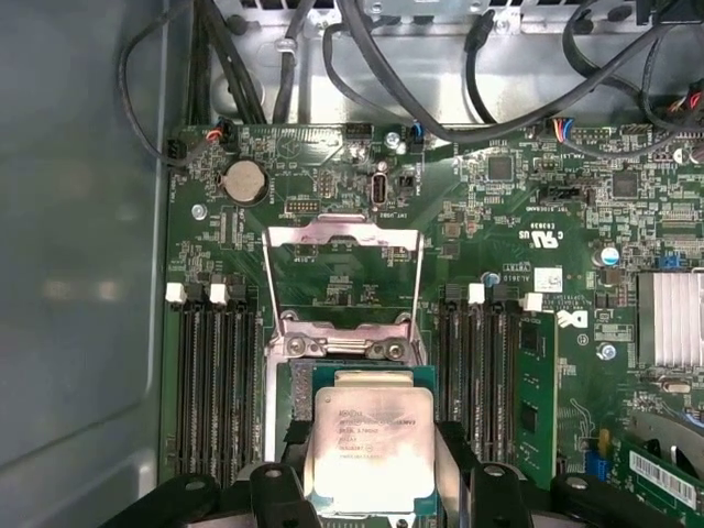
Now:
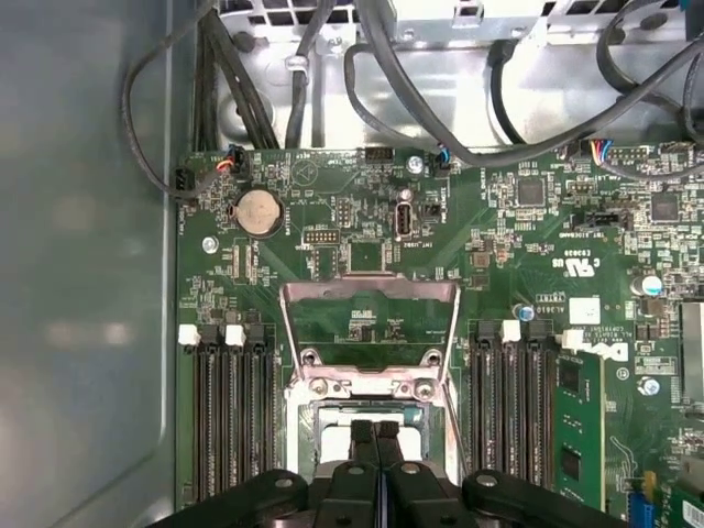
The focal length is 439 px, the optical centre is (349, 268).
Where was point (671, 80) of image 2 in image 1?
[630, 65]
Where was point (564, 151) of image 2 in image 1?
[532, 130]
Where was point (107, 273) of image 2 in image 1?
[100, 226]
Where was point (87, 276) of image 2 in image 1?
[81, 226]
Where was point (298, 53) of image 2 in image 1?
[287, 35]
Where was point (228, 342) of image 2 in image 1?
[212, 300]
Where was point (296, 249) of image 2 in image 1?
[279, 217]
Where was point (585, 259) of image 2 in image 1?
[550, 231]
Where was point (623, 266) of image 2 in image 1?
[585, 239]
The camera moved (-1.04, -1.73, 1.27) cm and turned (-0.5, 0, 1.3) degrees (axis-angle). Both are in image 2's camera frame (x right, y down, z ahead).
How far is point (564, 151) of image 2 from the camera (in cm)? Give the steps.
In image 1: (532, 130)
Lens distortion: small
Corrected for the turn = (532, 130) rotated by (0.5, 0, -1.3) degrees = (529, 122)
Disparity in x = 529 − 564 = -35 px
Pixels from centre = 529 − 349 = 180 px
Depth = (focal length × move right − pixels from centre × move ahead) ÷ disparity = (439 × (-1.04) − 180 × 1.27) ÷ (-35) = (-456.56 − 228.6) ÷ (-35) = -685.16 ÷ (-35) = 19.6 cm
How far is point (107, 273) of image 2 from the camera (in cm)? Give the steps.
In image 1: (100, 226)
Lens distortion: small
Corrected for the turn = (100, 226) rotated by (0.5, 0, -1.3) degrees = (99, 228)
Disparity in y = 228 − 273 = -45 px
Pixels from centre = 228 − 268 = -40 px
Depth = (focal length × move down − pixels from centre × move ahead) ÷ disparity = (439 × (-1.73) − (-40) × 1.27) ÷ (-45) = (-759.47 − (-50.8)) ÷ (-45) = -708.67 ÷ (-45) = 15.7 cm
